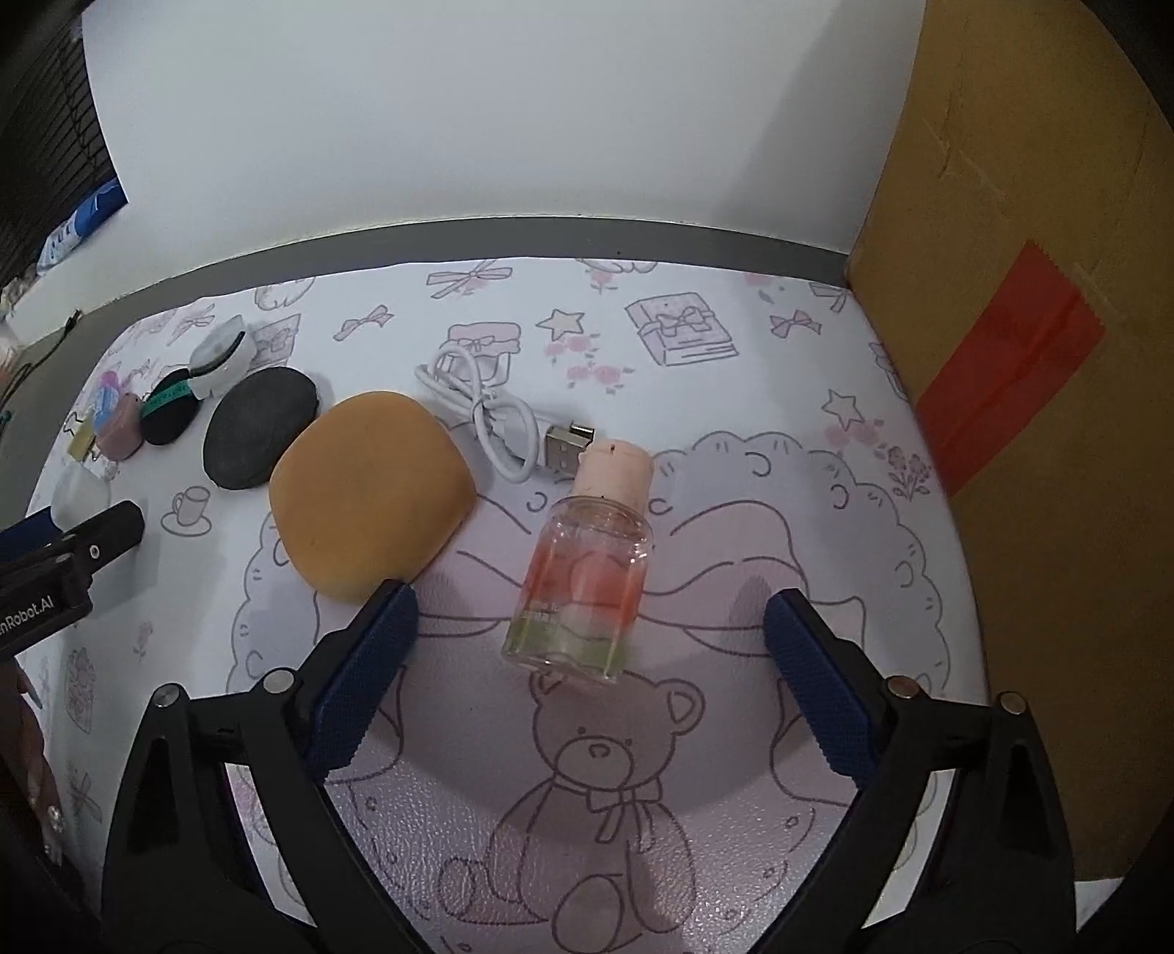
Q: What's the minimum gripper opening that fits around the small bottle near (588, 568)? Tell me briefly.
A: 28 mm wide.
Q: From the camera, how far is the round sponge near (373, 488)? Tell me briefly.
A: 116 mm or so.
Q: distance from the small bottle near (588, 568) to the round sponge near (373, 488)? Tell me briefly.
A: Straight line: 64 mm.
